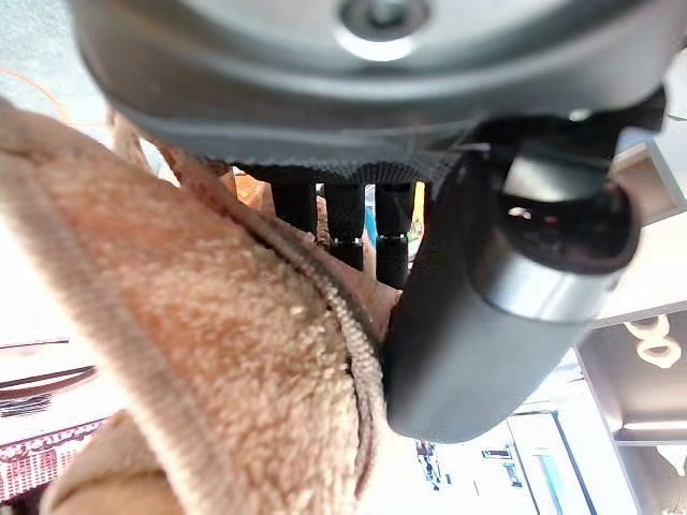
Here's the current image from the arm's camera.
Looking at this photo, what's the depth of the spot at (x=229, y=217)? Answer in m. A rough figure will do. 0.08 m
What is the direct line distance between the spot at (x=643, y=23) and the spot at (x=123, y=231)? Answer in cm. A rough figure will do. 9 cm
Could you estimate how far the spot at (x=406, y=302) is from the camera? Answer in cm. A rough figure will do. 8 cm
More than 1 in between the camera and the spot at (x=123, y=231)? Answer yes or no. yes
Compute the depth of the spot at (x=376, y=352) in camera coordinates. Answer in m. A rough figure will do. 0.08 m
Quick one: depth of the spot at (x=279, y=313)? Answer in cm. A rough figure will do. 8 cm
